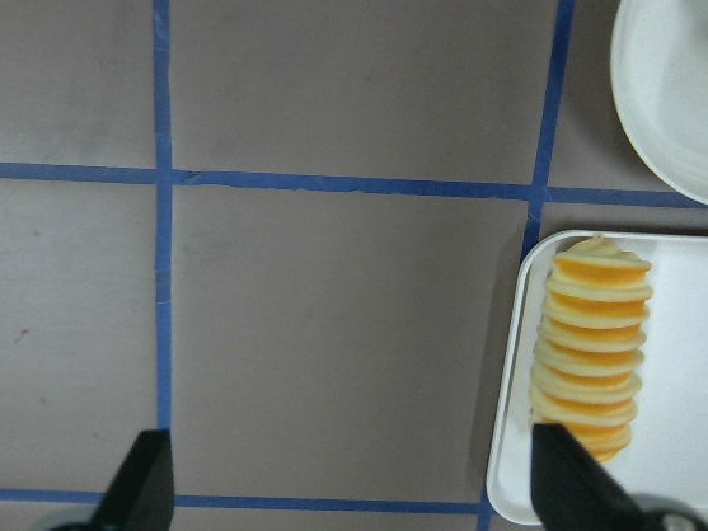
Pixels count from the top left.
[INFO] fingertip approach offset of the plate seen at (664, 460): 25.5 cm
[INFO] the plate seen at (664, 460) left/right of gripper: Right
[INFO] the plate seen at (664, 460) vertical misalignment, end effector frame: 14.2 cm down
